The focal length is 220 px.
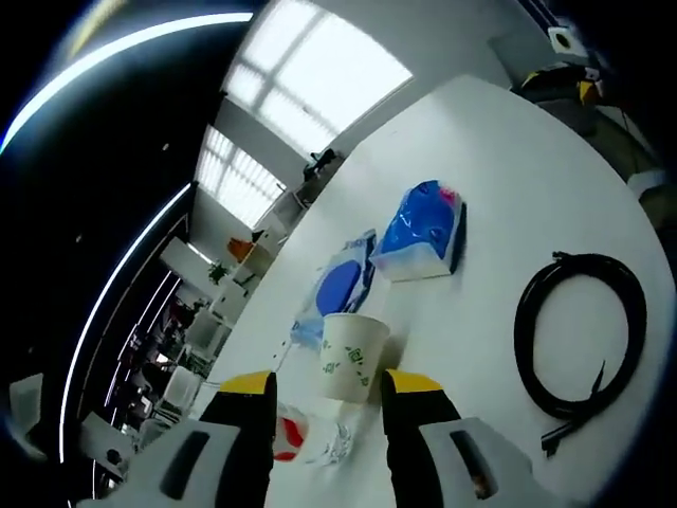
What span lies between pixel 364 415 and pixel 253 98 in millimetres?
3771

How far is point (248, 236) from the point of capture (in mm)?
5184

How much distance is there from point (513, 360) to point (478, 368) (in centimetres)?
3.2

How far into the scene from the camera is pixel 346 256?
429 mm

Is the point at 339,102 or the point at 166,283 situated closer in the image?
the point at 339,102

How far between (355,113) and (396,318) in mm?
2848

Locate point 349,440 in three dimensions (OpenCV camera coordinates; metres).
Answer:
(0.015, 0.182, 0.186)

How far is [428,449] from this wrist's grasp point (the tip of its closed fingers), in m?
0.08

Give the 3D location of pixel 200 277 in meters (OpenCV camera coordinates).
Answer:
(-3.383, 0.231, 4.903)

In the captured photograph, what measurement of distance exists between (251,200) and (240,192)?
0.31 meters

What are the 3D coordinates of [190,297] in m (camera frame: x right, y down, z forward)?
(-3.646, 0.741, 4.790)

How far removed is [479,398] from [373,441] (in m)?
0.11

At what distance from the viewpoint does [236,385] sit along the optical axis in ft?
0.28

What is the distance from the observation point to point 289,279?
69.2cm

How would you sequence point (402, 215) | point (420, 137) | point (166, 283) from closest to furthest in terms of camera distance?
point (402, 215) → point (420, 137) → point (166, 283)

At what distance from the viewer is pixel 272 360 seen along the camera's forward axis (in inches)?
17.14

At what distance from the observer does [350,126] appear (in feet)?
7.99

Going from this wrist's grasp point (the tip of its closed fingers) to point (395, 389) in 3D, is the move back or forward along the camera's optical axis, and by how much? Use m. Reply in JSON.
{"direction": "back", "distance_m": 0.039}

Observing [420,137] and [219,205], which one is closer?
[420,137]

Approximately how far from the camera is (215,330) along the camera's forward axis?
271.7 centimetres

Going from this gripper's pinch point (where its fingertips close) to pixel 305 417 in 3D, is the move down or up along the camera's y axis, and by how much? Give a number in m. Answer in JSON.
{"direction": "down", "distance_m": 0.079}

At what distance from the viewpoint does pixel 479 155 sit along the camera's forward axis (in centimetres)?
31.7

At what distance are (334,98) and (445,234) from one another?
9.405 ft

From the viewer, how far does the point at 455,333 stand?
0.610ft

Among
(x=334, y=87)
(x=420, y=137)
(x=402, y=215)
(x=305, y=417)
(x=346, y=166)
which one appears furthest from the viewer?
(x=334, y=87)

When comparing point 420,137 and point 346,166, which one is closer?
point 420,137

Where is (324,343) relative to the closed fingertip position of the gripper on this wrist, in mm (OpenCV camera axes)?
(-9, 26, 96)
